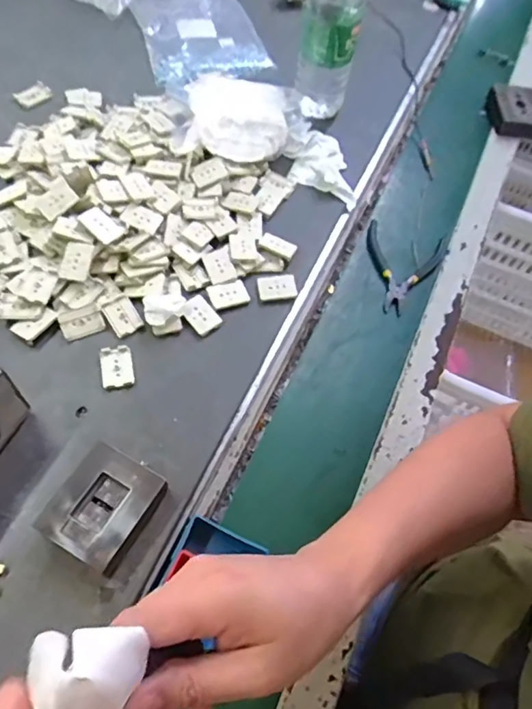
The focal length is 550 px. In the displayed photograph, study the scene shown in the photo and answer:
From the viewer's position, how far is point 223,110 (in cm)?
58.3

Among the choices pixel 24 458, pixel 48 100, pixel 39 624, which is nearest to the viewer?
pixel 39 624

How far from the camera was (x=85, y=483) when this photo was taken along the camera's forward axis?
41.8 centimetres

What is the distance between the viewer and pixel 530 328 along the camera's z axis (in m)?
1.082

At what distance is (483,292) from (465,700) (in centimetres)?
82.6

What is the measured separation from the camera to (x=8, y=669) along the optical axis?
37.8 cm

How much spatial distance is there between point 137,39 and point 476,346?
33.56 inches

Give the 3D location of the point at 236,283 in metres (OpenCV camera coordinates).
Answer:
(-0.029, -0.071, 0.540)

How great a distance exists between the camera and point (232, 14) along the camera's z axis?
733mm

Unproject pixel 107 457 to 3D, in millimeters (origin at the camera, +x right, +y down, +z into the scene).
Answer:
(-125, 82, 430)

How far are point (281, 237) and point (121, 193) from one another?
0.168 metres

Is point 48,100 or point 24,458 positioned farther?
point 48,100

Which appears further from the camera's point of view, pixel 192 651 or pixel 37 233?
pixel 37 233

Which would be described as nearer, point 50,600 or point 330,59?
point 50,600

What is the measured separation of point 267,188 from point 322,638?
469 mm

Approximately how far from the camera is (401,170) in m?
0.711

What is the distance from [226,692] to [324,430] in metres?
0.313

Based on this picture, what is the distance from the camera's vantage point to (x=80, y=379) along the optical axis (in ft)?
1.588

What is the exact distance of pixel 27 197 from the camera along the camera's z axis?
0.547 meters

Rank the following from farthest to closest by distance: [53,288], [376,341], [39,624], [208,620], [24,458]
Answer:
[376,341]
[53,288]
[24,458]
[39,624]
[208,620]

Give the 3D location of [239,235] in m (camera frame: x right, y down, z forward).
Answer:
(-0.027, -0.123, 0.563)

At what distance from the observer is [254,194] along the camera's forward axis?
0.593 metres

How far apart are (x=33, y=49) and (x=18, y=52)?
18 millimetres
